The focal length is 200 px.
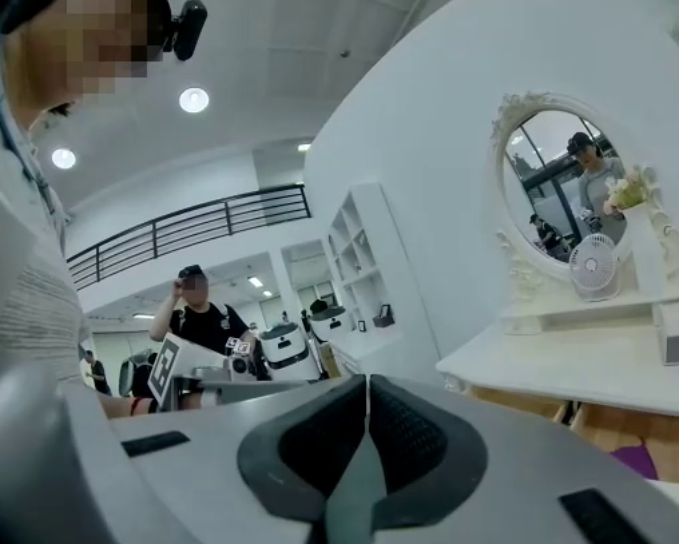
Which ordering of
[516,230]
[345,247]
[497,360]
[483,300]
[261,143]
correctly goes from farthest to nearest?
1. [261,143]
2. [345,247]
3. [483,300]
4. [516,230]
5. [497,360]

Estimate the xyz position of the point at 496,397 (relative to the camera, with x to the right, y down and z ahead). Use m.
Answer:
(0.510, 0.424, 0.482)

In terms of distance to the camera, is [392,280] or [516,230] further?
[392,280]

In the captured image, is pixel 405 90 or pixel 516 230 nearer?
pixel 516 230

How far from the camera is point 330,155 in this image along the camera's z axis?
2260 mm

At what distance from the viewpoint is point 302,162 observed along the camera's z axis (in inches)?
168.15

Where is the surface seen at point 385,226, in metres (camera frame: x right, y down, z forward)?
(0.333, -0.335, 1.426)

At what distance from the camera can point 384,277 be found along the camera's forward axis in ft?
4.45

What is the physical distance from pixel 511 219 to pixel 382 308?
1.41 m

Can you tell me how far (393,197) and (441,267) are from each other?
0.63 meters

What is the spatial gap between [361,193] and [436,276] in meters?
0.81

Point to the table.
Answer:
(606,362)

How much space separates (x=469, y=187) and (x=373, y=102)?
106.5 cm

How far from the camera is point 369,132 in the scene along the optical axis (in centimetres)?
141.3

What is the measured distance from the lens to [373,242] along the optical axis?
1390mm

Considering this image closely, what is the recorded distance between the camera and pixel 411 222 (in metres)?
1.27

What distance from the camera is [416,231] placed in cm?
124.2

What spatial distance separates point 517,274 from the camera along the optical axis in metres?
0.63
